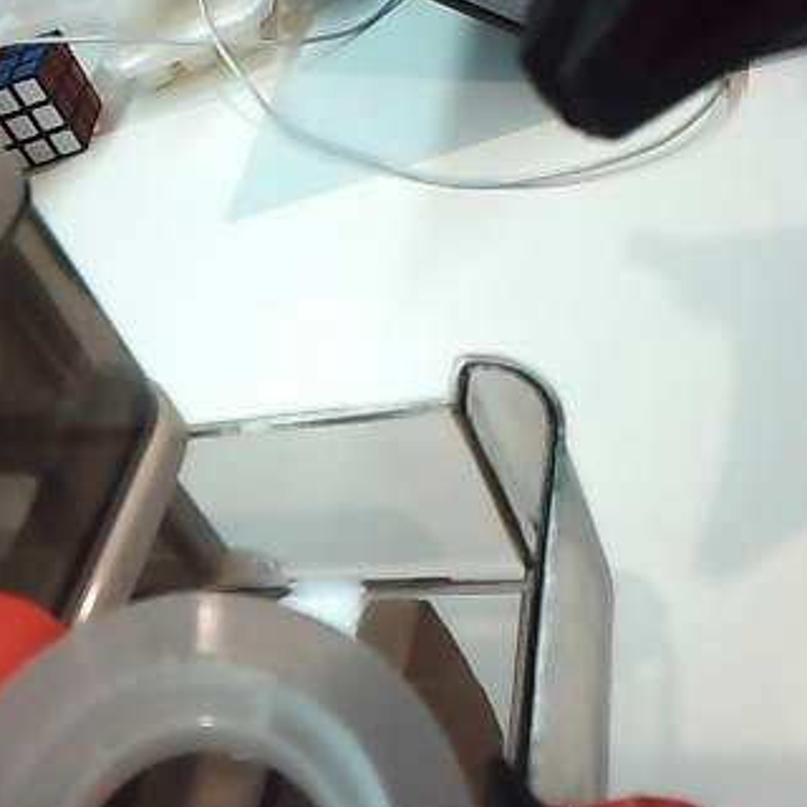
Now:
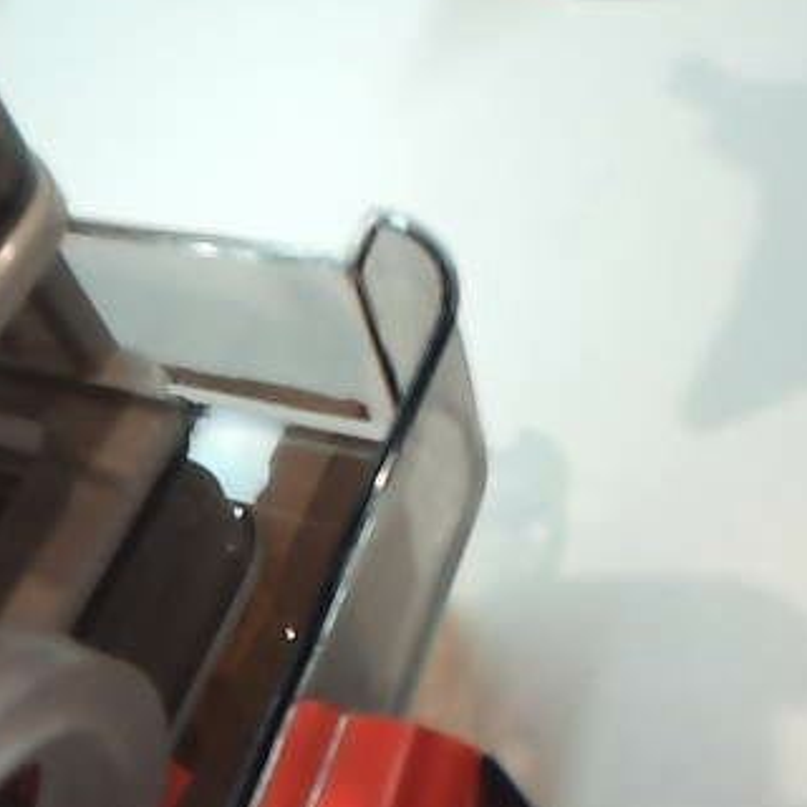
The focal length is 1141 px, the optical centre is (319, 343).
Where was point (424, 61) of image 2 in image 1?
[414, 267]
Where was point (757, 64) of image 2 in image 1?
[717, 222]
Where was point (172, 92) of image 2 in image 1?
[187, 331]
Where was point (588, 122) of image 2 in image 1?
[574, 298]
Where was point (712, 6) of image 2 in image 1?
[665, 178]
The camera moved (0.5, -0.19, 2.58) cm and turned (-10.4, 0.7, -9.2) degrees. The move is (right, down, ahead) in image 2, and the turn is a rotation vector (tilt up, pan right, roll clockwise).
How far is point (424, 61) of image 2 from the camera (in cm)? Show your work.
Same point in image 1: (414, 267)
Lens distortion: small
Corrected for the turn = (414, 267) rotated by (10.4, -0.7, 9.2) degrees = (431, 71)
Shift in y = 71 − 61 = 10 px
Pixels from centre = 71 − 343 = -272 px
Depth = (focal length × move down − pixels from centre × move ahead) / shift = (1141 × (-0.19) − (-272) × 2.58) / 10 = (-216.79 − (-701.76)) / 10 = 484.97 / 10 = 48.5 cm
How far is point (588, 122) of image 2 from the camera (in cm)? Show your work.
Same point in image 1: (574, 298)
Lens distortion: small
Corrected for the turn = (574, 298) rotated by (10.4, -0.7, 9.2) degrees = (585, 130)
Shift in y = 130 − 122 = 8 px, too small to triangulate
Depth by eye ≈ 42.5 cm
